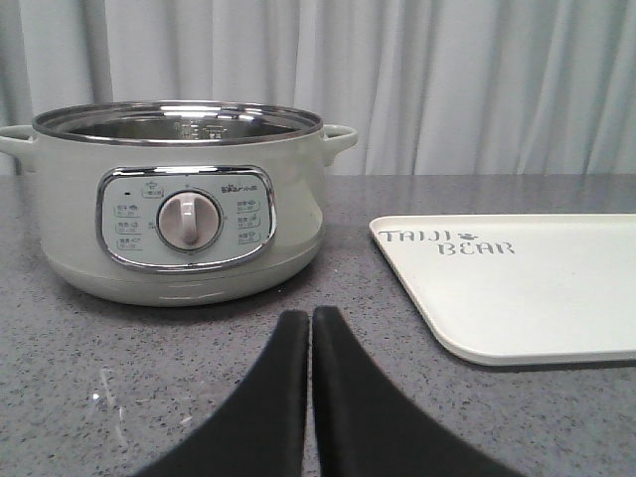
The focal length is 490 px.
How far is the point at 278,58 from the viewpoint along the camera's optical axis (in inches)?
29.74

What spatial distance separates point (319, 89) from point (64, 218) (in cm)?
49.0

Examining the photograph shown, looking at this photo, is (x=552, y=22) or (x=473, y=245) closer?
(x=473, y=245)

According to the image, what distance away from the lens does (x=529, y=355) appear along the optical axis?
0.32m

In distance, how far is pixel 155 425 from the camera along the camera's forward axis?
0.883 ft

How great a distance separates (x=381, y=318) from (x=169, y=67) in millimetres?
533

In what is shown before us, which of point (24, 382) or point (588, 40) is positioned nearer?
point (24, 382)

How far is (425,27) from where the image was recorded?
0.76m

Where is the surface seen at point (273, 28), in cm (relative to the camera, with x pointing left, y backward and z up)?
(4.9, -74.1, 28.4)

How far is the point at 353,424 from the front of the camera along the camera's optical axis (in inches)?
2.77

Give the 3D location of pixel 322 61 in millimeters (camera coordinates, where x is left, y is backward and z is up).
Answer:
(-24, -746, 237)

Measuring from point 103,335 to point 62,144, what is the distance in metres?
0.14

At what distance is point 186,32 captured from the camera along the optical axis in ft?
2.40

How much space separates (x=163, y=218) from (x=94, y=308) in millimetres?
115

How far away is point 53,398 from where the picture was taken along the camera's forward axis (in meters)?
0.29

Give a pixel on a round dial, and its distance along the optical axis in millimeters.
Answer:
(187, 221), 318 millimeters

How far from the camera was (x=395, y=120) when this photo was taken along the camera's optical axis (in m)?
0.78

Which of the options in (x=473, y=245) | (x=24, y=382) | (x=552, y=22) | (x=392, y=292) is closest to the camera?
(x=24, y=382)
